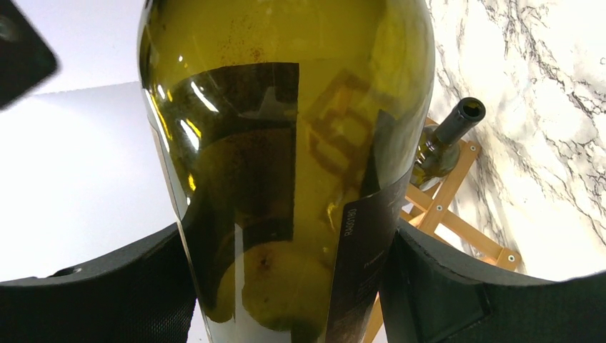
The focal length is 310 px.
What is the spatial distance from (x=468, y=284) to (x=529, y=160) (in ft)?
1.193

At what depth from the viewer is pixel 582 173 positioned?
28.6 cm

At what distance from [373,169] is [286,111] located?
2.3 centimetres

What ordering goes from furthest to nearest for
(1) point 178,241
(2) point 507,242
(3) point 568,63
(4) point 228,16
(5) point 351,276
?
(2) point 507,242, (3) point 568,63, (1) point 178,241, (5) point 351,276, (4) point 228,16

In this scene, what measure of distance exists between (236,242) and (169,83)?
3.7 cm

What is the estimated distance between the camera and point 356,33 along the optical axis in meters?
0.056

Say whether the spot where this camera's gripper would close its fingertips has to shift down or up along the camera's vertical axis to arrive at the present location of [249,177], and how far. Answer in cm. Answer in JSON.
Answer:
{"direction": "up", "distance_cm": 1.8}

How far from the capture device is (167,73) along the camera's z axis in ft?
0.198

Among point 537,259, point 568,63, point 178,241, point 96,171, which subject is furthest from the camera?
point 96,171

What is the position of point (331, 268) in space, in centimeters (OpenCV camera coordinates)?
(0.6, 2.3, 7.7)

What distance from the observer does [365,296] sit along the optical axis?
9.4cm

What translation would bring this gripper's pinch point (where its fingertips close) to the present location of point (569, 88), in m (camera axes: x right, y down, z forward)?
(0.255, -0.101, 0.139)

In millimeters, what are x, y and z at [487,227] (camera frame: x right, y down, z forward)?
(264, 76, 445)

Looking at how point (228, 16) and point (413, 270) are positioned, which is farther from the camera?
point (413, 270)

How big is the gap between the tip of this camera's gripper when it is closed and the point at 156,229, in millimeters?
606

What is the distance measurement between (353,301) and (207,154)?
5.8 cm

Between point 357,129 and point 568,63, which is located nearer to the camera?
point 357,129

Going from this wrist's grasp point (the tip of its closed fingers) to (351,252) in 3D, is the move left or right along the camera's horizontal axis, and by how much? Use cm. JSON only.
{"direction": "right", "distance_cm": 1.9}

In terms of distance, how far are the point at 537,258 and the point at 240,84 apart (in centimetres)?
42.6

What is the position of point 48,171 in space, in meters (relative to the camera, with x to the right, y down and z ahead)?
(-0.586, -0.008, 0.696)

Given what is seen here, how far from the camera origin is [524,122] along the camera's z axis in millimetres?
346

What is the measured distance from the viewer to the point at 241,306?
0.272ft

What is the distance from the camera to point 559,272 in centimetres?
33.0

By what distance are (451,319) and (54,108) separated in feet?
3.163

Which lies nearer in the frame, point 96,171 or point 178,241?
point 178,241

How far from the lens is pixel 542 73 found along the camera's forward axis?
0.315 m

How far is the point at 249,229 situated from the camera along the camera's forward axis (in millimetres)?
70
